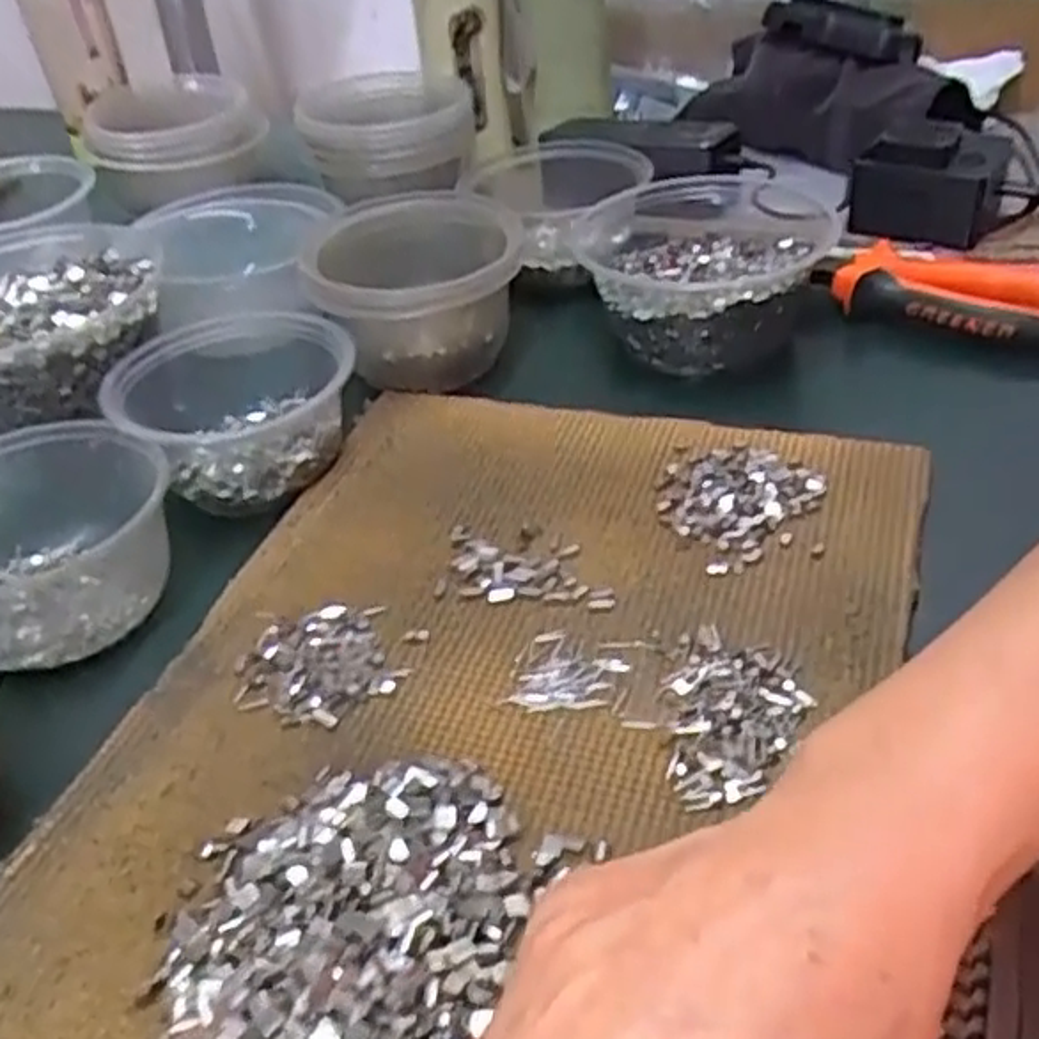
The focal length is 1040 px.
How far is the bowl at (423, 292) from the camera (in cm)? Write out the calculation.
Endpoints: (298, 264), (520, 264)
Actual size ~ 12.1 cm
Size in the image = 520 - 298 = 222 px
Depth = focal length * actual size / size in the image = 1040 * 12.1 / 222 = 56.7 cm
